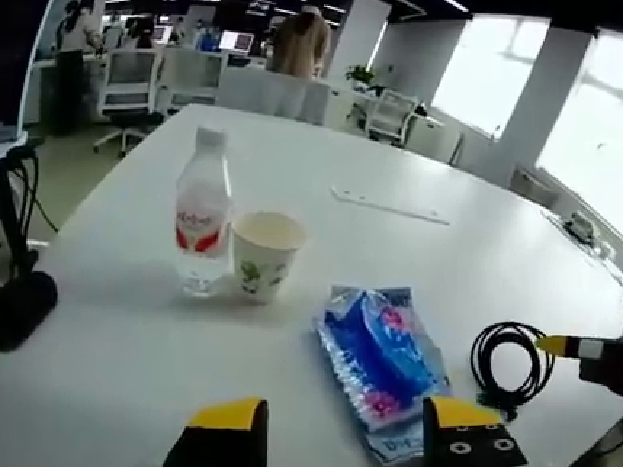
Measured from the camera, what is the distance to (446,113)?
3901 millimetres

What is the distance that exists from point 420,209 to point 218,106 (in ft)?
2.642

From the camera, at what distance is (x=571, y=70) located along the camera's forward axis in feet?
6.227

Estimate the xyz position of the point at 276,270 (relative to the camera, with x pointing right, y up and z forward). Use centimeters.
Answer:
(-3.4, -3.6, 29.9)

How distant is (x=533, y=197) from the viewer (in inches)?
82.56

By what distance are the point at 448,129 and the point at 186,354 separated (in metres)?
3.923

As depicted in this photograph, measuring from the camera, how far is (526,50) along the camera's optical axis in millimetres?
2548

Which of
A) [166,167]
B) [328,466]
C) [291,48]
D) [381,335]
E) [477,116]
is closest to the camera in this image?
[328,466]

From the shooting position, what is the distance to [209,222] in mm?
256

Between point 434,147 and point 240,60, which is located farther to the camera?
point 434,147

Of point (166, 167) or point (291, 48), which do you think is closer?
point (166, 167)

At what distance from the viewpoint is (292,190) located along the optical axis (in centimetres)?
57.7

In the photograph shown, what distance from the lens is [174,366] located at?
0.767ft

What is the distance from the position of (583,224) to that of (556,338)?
1.594 m

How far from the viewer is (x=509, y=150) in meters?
2.771

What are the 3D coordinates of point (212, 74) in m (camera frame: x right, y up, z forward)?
(-0.865, 1.363, 2.280)

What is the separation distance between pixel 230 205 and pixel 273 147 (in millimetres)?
539

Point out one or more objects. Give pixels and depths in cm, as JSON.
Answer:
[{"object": "blue packet", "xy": [381, 357], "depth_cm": 25.9}]
